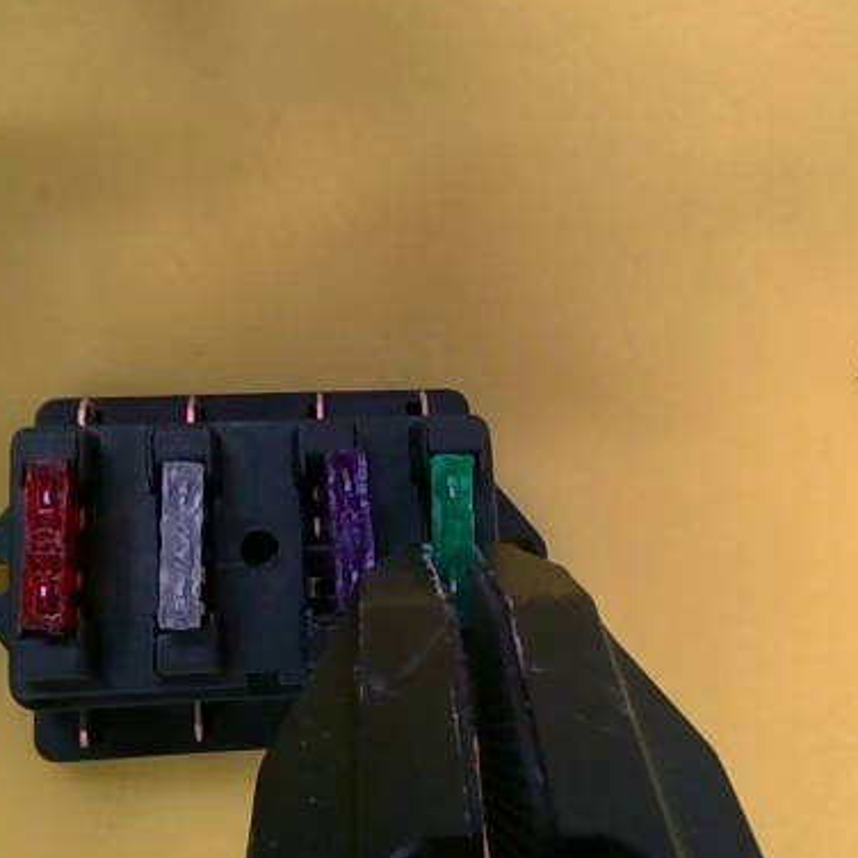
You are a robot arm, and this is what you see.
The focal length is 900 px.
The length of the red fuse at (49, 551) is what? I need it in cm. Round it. 2 centimeters
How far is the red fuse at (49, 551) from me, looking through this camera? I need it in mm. 110 millimeters
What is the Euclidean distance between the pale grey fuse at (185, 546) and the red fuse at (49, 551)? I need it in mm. 17 millimeters
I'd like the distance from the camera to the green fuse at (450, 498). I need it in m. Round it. 0.11 meters
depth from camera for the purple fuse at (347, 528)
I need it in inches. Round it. 5 inches
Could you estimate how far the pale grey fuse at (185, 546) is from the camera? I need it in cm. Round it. 11 centimeters
